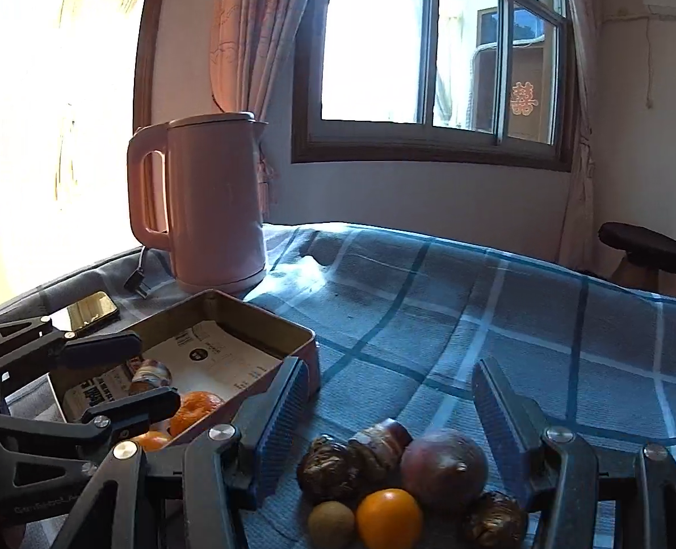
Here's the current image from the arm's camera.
how far is the purple passion fruit at <444, 467> from the brown fruit at <331, 524> in real life
(in metres) Number only. -> 0.07
Is the purple passion fruit at <444, 467> set back farther from the camera than the surface at <253, 147>? -> no
Determine whether the surface at <652, 63> or the brown fruit at <331, 524> is closer to the camera. -> brown fruit at <331, 524>
How far is the surface at <540, 487> from me, looking through this camera, in metres? Number only. -> 0.06
How far would I have to move to get from the surface at <652, 63> to the surface at <507, 219> in a straight line, in metres? Number only. -> 1.60
Compute the depth of the surface at <549, 157> in camera coordinates. (in metres) Number only. -> 1.79
how far away is the surface at <549, 157> from the surface at <253, 147>
(in metres) Number only. -> 2.05
Depth reading at the surface at <637, 73>, in metres? Number only. -> 1.36
